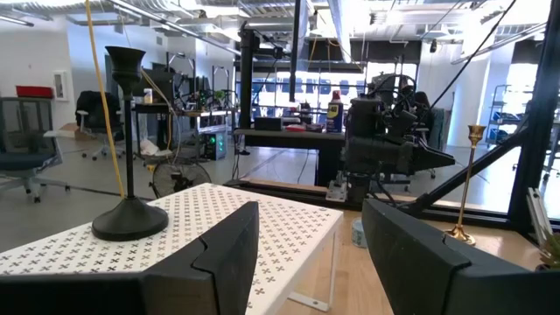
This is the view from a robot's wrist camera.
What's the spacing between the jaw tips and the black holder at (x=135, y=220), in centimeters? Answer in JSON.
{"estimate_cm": 21.5}
